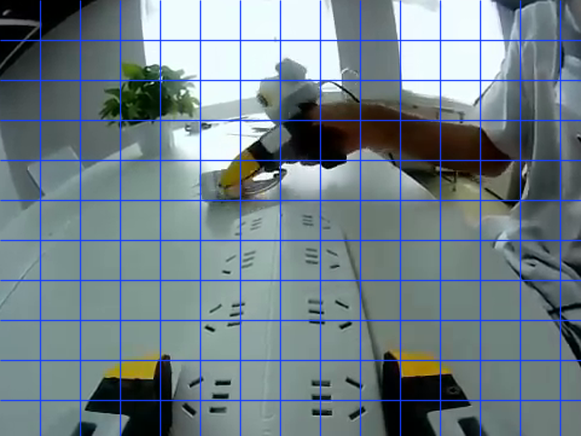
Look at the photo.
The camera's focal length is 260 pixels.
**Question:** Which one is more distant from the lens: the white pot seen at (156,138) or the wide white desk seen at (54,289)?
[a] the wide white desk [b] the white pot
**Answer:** b

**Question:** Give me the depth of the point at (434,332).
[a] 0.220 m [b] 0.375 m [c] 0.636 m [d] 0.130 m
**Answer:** d

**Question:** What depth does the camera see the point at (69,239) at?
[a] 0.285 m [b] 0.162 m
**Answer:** a

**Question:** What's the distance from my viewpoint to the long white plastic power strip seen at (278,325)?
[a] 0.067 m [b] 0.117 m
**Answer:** b

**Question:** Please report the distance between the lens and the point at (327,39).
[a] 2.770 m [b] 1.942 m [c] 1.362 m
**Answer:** b

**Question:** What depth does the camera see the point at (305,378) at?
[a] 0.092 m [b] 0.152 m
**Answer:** a

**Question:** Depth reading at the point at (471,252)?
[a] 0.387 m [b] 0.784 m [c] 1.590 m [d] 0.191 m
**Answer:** d

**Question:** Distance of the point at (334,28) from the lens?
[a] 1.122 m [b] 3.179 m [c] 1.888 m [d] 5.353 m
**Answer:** c

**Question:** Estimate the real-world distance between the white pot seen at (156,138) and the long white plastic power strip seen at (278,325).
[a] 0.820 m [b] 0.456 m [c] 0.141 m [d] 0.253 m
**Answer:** a

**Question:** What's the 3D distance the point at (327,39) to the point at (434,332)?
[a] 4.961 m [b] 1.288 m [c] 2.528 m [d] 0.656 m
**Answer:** c

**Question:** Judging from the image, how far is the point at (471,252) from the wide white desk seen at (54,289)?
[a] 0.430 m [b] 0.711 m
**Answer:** a

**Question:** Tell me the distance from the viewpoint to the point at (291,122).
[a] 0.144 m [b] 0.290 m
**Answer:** b

